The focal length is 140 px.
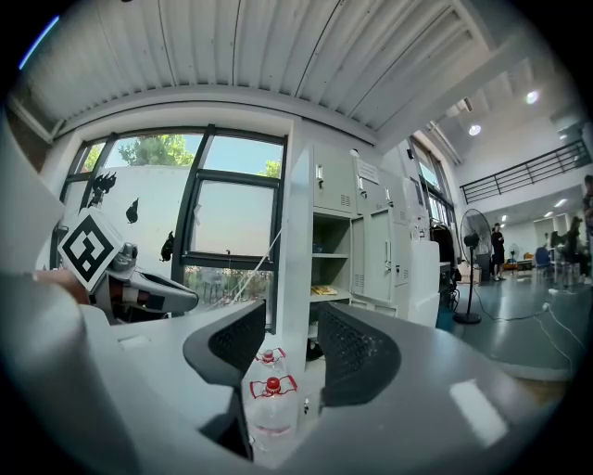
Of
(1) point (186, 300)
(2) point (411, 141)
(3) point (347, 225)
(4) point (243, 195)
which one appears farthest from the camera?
(2) point (411, 141)

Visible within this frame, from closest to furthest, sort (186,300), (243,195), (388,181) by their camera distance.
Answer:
(186,300) → (388,181) → (243,195)

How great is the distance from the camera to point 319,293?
0.67 meters

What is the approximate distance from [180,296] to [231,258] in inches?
44.54

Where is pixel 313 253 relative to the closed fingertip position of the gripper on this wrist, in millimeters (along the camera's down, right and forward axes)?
(53, 109, 623)

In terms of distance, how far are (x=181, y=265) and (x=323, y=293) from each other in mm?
1224

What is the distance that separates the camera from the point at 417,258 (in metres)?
0.90

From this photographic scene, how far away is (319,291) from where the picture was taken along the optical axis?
0.68 m

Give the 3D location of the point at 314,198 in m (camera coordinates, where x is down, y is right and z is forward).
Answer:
(-0.186, 0.106, 0.714)

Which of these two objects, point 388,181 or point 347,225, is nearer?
point 347,225

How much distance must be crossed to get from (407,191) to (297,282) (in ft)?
4.32

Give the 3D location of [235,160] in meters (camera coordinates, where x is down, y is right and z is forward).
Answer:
(-0.805, -0.648, 1.382)

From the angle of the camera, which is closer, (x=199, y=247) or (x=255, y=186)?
(x=199, y=247)

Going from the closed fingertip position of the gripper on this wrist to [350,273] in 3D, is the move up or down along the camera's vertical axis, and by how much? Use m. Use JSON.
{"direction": "down", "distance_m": 0.164}

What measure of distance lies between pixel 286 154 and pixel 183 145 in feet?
4.00

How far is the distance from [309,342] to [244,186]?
1.46 m

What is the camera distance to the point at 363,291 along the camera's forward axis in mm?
623

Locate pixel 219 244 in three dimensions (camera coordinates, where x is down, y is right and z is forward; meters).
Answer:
(0.101, -0.703, 1.213)

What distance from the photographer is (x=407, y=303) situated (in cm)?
81.0

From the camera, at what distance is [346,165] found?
818 mm

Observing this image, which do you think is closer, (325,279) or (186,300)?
(186,300)

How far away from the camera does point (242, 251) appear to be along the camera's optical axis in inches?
49.93

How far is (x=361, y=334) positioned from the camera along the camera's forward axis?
0.06 m

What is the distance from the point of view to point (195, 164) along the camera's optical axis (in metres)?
1.15

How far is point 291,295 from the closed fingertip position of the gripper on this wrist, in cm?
79.2

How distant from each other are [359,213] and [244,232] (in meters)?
1.01

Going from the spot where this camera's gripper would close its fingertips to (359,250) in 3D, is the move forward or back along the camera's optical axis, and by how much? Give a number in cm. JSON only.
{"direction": "forward", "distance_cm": 58.6}
